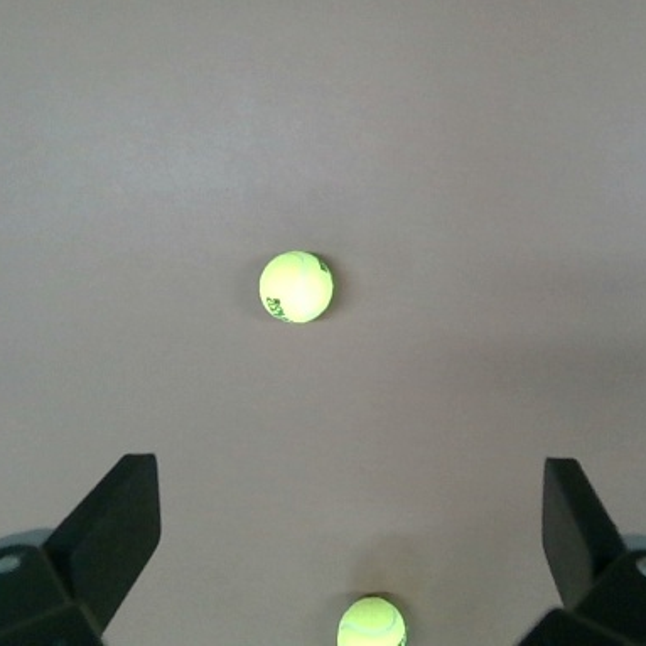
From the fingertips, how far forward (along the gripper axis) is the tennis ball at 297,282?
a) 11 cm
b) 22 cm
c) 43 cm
c
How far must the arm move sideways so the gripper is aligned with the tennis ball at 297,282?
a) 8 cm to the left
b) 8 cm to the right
a
